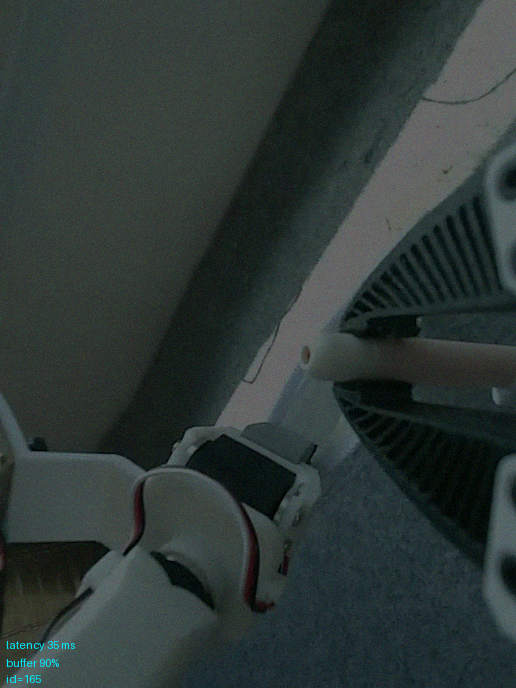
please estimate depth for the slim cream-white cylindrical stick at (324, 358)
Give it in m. approximately 0.119 meters
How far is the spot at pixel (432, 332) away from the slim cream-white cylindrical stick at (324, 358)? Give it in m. approximately 0.272 meters
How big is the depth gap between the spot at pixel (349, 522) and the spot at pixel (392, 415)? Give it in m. approximately 0.311 meters
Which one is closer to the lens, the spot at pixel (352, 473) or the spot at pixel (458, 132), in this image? the spot at pixel (458, 132)
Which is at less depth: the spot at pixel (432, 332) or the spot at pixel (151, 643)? the spot at pixel (151, 643)
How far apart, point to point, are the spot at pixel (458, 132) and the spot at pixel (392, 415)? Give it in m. approximately 0.323 meters
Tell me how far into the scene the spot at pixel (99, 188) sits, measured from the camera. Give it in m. approximately 0.457 meters
